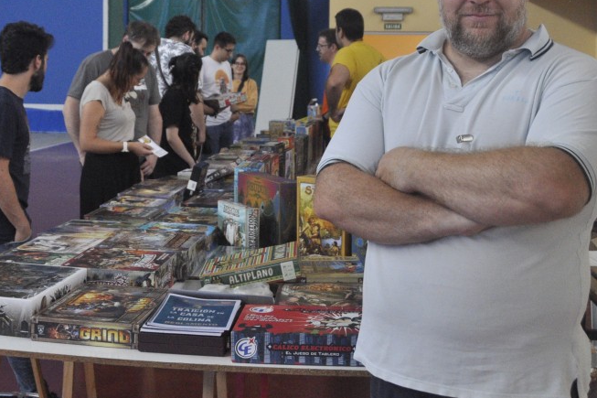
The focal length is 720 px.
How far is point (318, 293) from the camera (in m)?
2.12
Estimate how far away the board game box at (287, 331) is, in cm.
177.9
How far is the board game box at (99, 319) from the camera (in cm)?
188.4
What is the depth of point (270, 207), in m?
2.64
